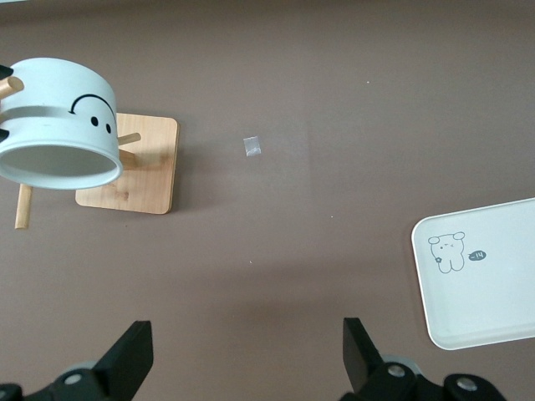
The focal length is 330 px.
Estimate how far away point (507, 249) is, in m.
0.518
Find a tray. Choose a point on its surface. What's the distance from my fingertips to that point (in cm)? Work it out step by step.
Where the fingertips would meet: at (249, 326), depth ≈ 16.4 cm
Tray: at (474, 255), depth ≈ 52.0 cm
Forward = object depth - fingertip depth = 52.0 - 16.4 = 35.6 cm
Right of the fingertips ≈ 34.1 cm
Down from the fingertips ≈ 2.1 cm
Distance = √(forward² + right² + down²) = √(35.6² + 34.1² + 2.1²) = 49.3 cm
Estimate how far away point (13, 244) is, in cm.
55.5
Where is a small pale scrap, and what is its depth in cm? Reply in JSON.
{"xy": [252, 144], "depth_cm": 53.7}
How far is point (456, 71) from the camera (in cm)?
52.3
